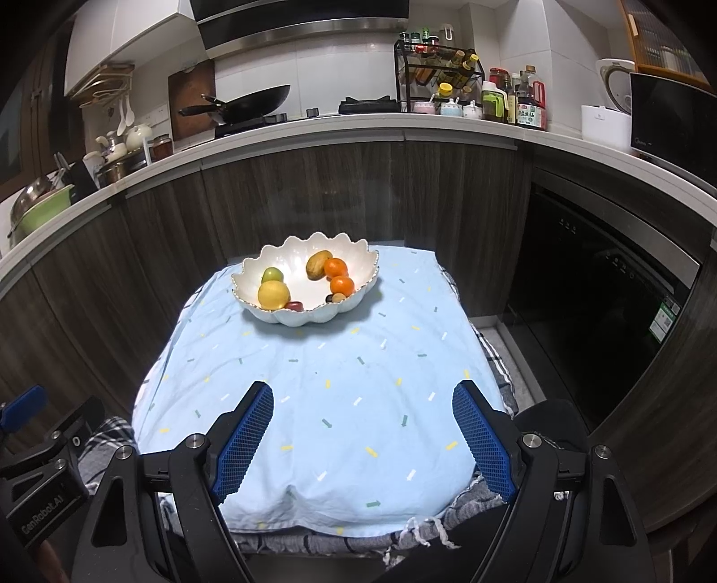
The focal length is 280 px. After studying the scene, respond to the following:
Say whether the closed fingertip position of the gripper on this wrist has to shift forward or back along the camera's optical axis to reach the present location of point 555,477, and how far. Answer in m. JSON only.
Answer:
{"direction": "back", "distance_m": 0.078}

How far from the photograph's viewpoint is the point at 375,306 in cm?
50.1

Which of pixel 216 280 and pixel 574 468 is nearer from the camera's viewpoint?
pixel 574 468

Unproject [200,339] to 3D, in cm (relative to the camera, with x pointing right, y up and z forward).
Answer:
(-29.9, -5.6, 44.7)

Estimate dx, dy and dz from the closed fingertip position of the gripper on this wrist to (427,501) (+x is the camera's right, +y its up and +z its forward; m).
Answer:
(0.066, -0.163, 0.101)

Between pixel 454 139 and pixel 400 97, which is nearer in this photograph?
pixel 454 139

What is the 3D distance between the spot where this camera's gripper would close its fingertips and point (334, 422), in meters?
0.218

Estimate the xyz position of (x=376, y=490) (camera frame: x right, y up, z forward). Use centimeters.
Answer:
(1.5, -18.9, 24.4)

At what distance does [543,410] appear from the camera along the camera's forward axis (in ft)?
0.877

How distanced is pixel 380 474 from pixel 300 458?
0.093 m

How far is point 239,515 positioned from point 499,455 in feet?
0.983

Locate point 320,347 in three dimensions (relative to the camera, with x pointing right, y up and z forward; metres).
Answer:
(-0.065, -0.060, 0.428)

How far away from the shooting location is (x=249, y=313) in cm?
50.0

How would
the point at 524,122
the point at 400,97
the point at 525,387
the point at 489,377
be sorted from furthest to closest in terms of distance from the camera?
the point at 400,97 → the point at 525,387 → the point at 524,122 → the point at 489,377

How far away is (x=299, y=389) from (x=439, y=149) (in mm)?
695

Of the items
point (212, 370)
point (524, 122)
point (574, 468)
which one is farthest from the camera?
point (524, 122)

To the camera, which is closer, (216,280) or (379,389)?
(379,389)

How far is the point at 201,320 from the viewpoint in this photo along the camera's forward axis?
0.490m

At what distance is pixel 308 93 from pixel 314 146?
621mm

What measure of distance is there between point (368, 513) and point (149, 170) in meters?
0.990

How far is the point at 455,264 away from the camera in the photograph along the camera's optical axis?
890mm

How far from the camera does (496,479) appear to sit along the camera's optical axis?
6.7cm

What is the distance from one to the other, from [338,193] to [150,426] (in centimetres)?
70.9

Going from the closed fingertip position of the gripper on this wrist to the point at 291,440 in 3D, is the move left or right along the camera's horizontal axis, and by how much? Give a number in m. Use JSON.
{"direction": "left", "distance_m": 0.085}

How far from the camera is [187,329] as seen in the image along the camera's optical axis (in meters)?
0.467

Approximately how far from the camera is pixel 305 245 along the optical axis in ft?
2.011

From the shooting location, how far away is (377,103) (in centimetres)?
72.9
